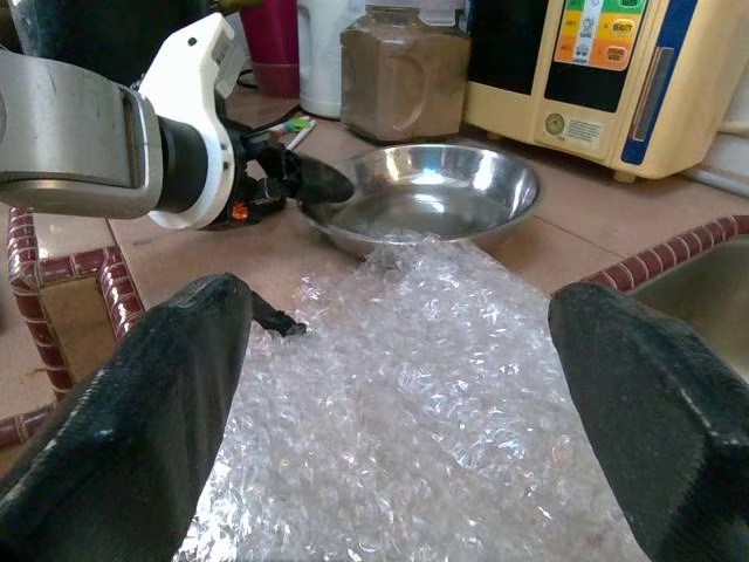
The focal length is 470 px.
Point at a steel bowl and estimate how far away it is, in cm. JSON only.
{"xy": [453, 192], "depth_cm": 37.1}
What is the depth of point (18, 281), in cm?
28.2
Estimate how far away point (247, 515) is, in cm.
12.9
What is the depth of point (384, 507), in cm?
12.8
